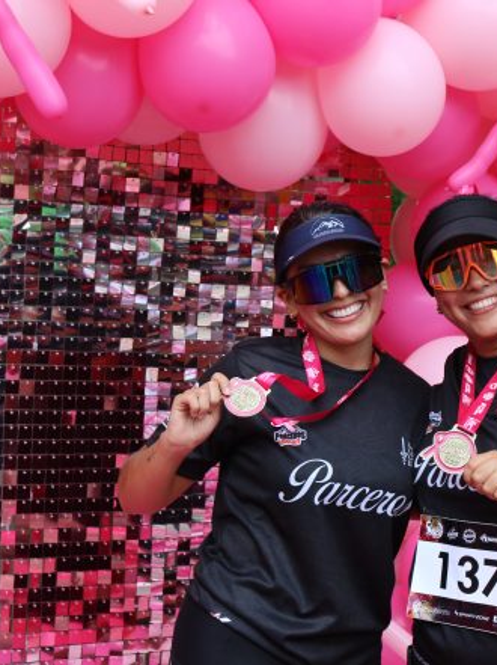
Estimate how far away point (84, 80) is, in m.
3.018
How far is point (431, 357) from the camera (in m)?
3.439
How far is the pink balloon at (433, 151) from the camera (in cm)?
360.5
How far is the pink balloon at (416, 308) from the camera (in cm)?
363.3
